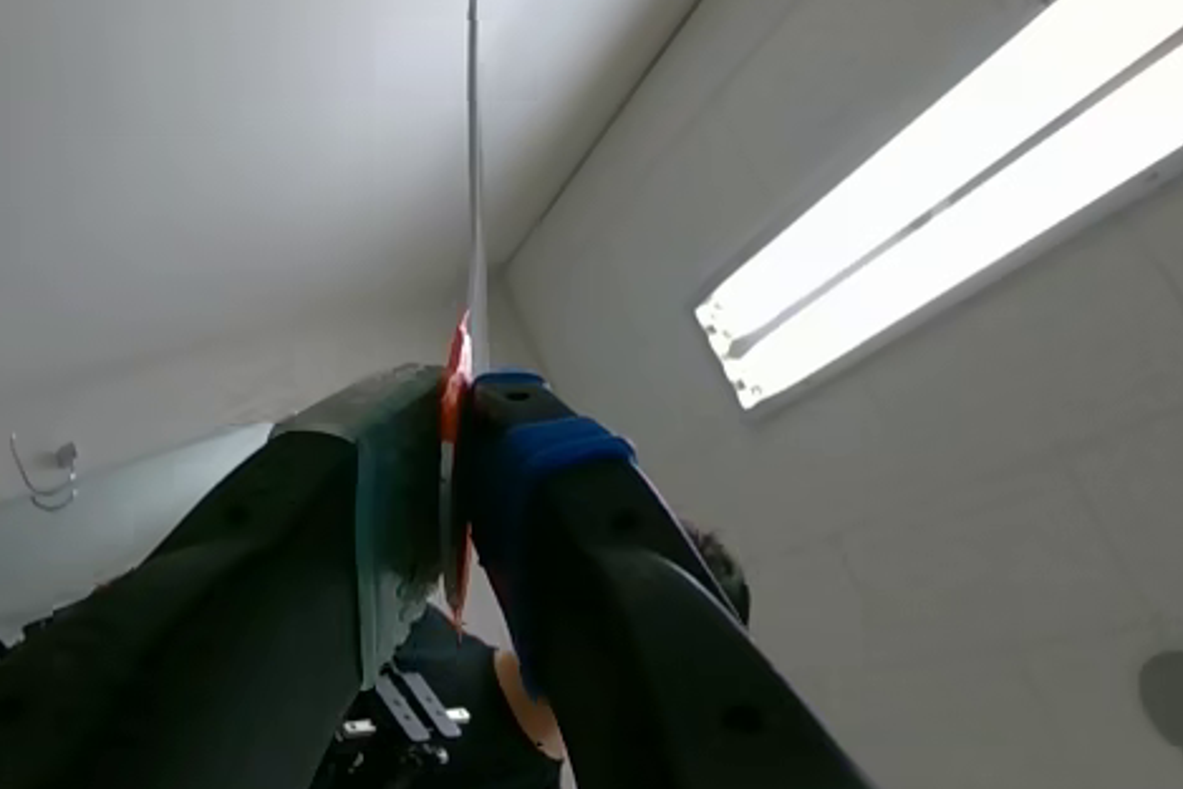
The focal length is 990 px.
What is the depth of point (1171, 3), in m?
1.125
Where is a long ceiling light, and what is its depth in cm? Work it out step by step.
Pixel: (992, 157)
Edges: (947, 96), (1041, 236)
Span in pixels = √((1041 - 947)² + (236 - 96)²) = 169 px
Actual span ≈ 24.1 cm
Depth = focal length · actual span / span in pixels = 990 · 24.1 / 169 = 141.2 cm
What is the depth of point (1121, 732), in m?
1.490
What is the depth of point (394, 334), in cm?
259.4
